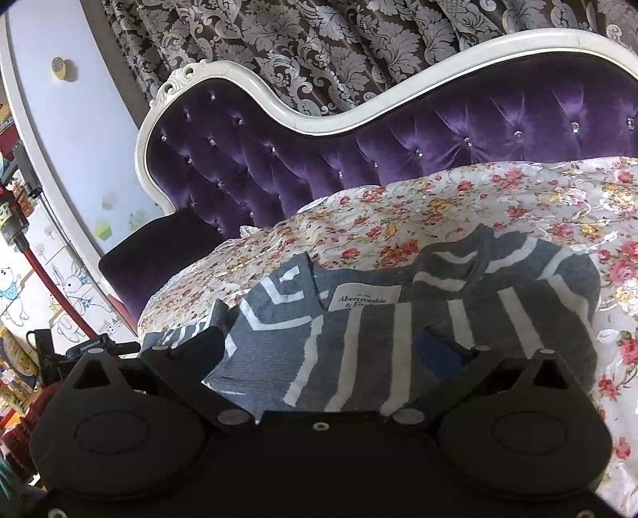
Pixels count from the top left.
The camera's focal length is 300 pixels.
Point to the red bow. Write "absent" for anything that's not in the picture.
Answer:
absent
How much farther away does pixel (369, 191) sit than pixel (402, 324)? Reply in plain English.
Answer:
About 34.7 cm further away.
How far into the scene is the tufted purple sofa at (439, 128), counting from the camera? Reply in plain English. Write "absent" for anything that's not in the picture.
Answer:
Roughly 42.7 cm.
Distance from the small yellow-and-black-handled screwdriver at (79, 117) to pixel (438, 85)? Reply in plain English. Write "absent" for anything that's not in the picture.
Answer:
absent
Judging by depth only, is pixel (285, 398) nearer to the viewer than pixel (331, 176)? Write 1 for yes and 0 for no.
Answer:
1
